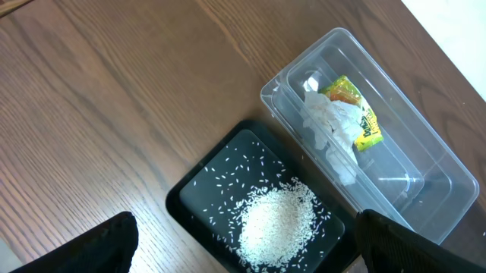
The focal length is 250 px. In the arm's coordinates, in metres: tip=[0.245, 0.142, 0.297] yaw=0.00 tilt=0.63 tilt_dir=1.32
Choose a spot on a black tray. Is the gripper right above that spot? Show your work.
Black tray: at (196, 193)
Spot straight below the gripper: (208, 186)
Error right in the image ≈ -0.019 m
Error up in the image ≈ -0.012 m
Image right, in the arm's axes = (cos(yaw), sin(yaw)) = (cos(0.00), sin(0.00)) = (1.000, 0.000)
Image up, in the arm's axes = (-sin(yaw), cos(yaw)) = (0.000, 1.000)
Move = error right * image right + error up * image up = -0.019 * (1.000, 0.000) + (-0.012) * (0.000, 1.000) = (-0.019, -0.012) m
Target = tip + move = (0.245, 0.142) + (-0.019, -0.012) = (0.226, 0.130) m
Length of the move = sqrt((-0.019)^2 + (-0.012)^2) = 0.022 m
Lined up (within 0.02 m)? 0.022 >= 0.02, so no
